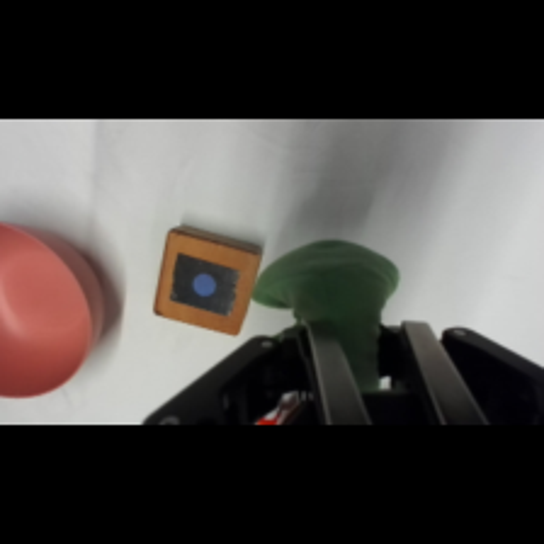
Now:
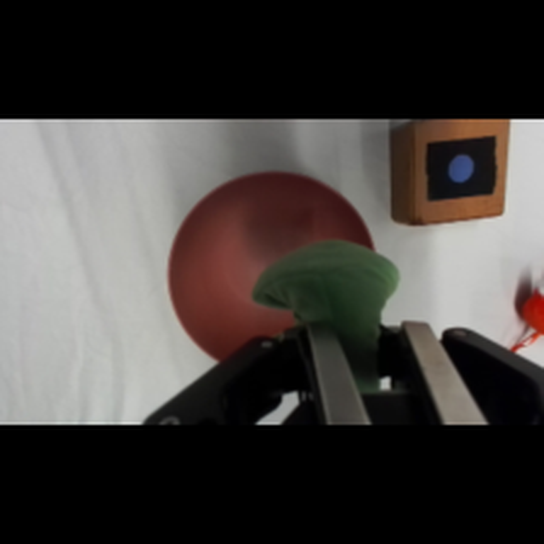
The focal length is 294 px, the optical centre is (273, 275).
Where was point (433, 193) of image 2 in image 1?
[176, 295]
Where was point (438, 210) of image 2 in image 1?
[178, 310]
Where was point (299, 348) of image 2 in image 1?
on the gripper
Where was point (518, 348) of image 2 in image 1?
hidden
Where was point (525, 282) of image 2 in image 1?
hidden
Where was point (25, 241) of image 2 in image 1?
out of view
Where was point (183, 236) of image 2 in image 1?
out of view
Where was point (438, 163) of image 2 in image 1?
[185, 273]
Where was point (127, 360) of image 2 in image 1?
out of view
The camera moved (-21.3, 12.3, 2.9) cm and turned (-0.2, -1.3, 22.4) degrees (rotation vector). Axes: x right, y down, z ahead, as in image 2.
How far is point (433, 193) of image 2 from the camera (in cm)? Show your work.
In image 1: (176, 295)
Lens distortion: small
With the camera's turn undone = (176, 295) rotated by (0.2, 1.3, -22.4) degrees = (198, 328)
Disparity in x = 198 − 433 = -235 px
Pixels from centre = 198 − 273 = -75 px
Depth = (focal length × move right − pixels from centre × move ahead) / disparity = (294 × (-21.3) − (-75) × 2.9) / (-235) = (-6262.2 − (-217.5)) / (-235) = -6044.7 / (-235) = 25.7 cm
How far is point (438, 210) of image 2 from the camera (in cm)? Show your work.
In image 1: (178, 310)
Lens distortion: small
With the camera's turn undone = (178, 310) rotated by (0.2, 1.3, -22.4) degrees = (205, 341)
Disparity in x = 205 − 438 = -233 px
Pixels from centre = 205 − 273 = -68 px
Depth = (focal length × move right − pixels from centre × move ahead) / disparity = (294 × (-21.3) − (-68) × 2.9) / (-233) = (-6262.2 − (-197.2)) / (-233) = -6065 / (-233) = 26.0 cm
